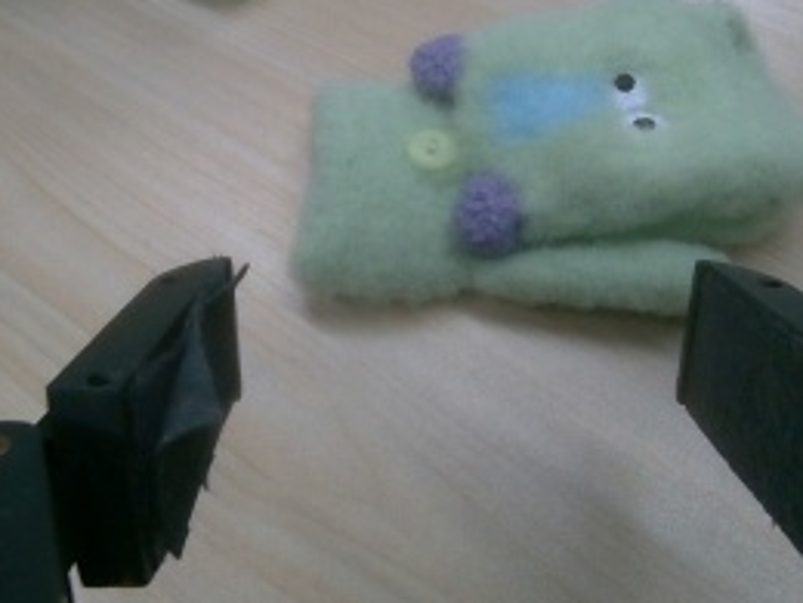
Sweeping across the image from its right edge, which of the toy @ (591, 149) or the pale-green button @ (433, 146) would the gripper draw level with first? Answer: The toy.
If a slot were just wide enough for the small purple tuft @ (486, 214) to pass through, could the toy @ (591, 149) pass through it too? Answer: No.
If a report wrongly lists one of the toy @ (591, 149) or the small purple tuft @ (486, 214) as the smaller, which one does it list? Answer: The toy.
Would 'it's to the right of the pale-green button @ (433, 146)' be a correct hint for locating the toy @ (591, 149) in this photo? Answer: Yes.
